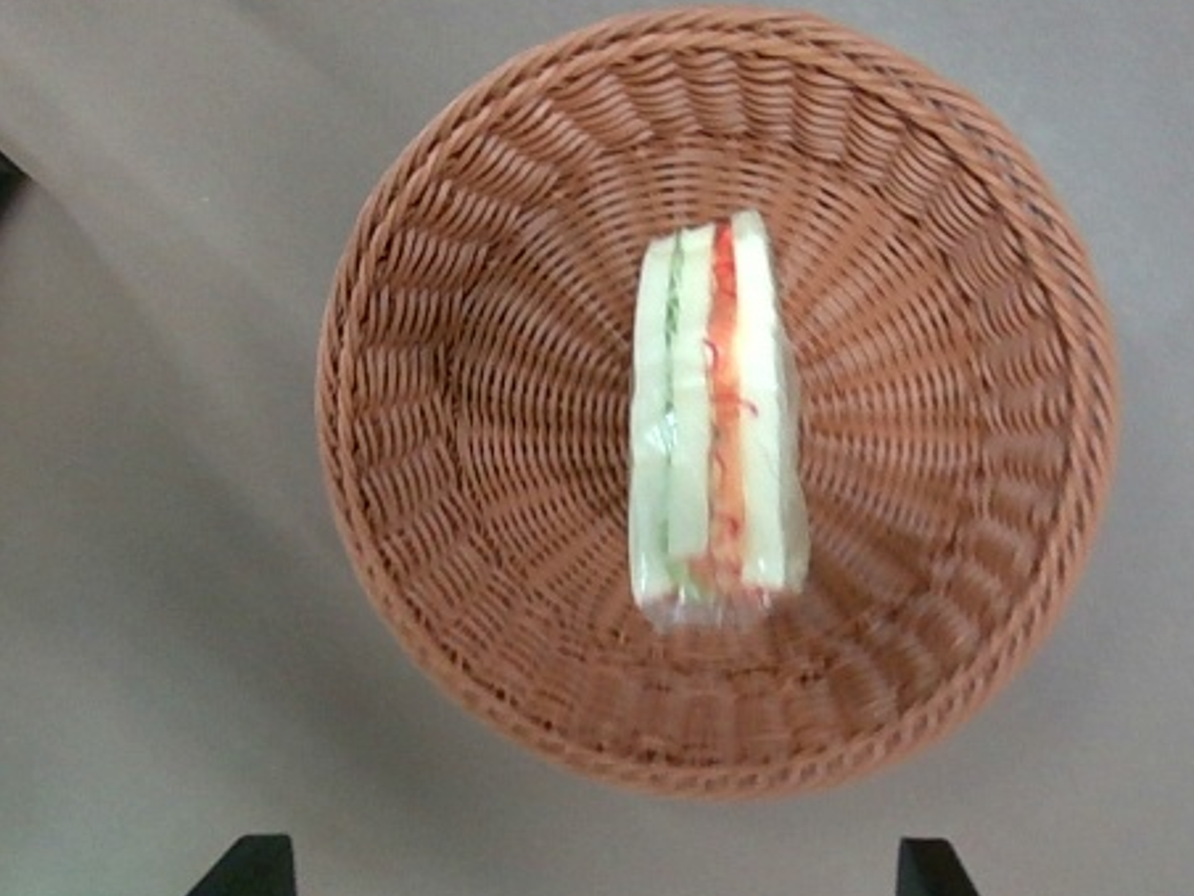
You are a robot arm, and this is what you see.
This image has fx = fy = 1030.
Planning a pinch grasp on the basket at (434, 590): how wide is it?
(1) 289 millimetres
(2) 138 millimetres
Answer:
1
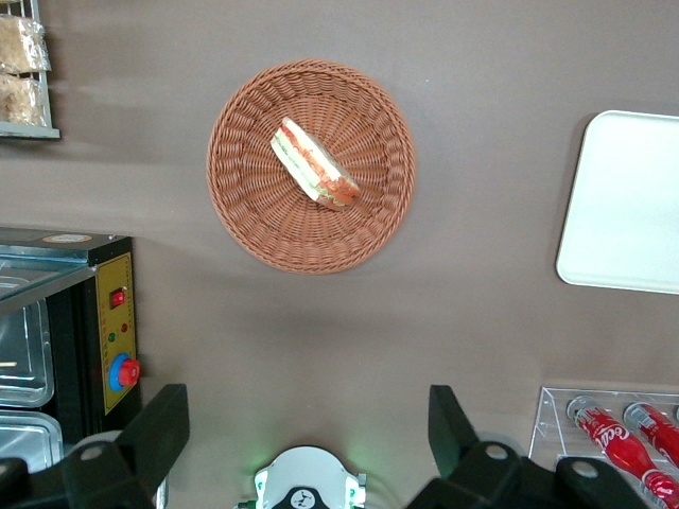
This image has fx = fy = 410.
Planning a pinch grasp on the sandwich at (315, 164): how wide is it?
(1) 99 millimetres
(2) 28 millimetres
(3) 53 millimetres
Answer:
3
